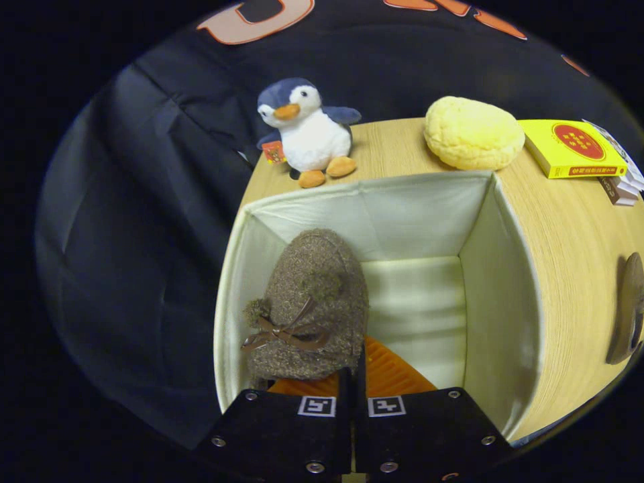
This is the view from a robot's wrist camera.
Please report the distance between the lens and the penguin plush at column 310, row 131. 12.4 inches
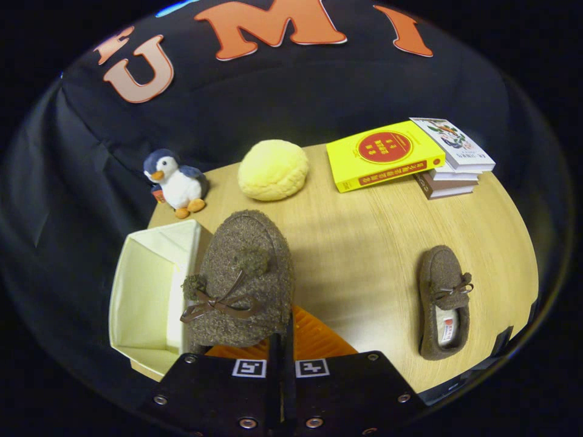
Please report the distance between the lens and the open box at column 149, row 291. 12.0 inches
